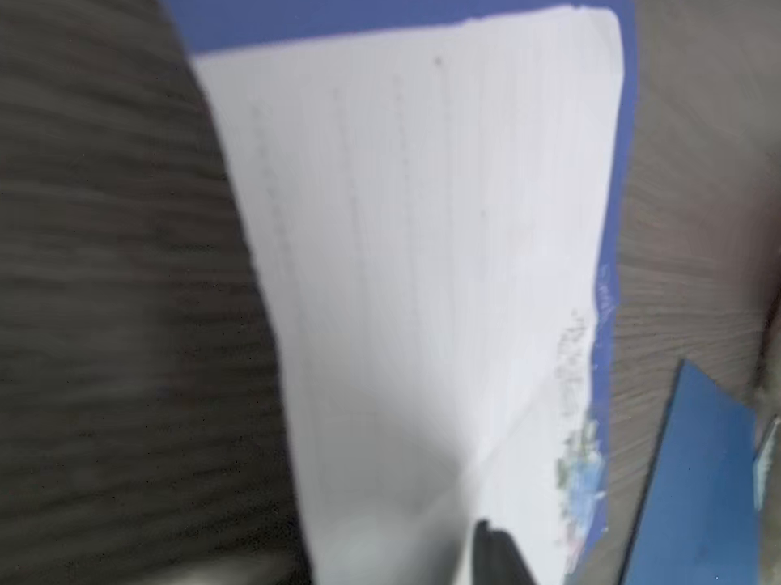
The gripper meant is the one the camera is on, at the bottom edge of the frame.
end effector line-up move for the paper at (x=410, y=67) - left: 0.001 m, then up: 0.076 m
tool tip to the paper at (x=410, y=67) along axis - 0.014 m
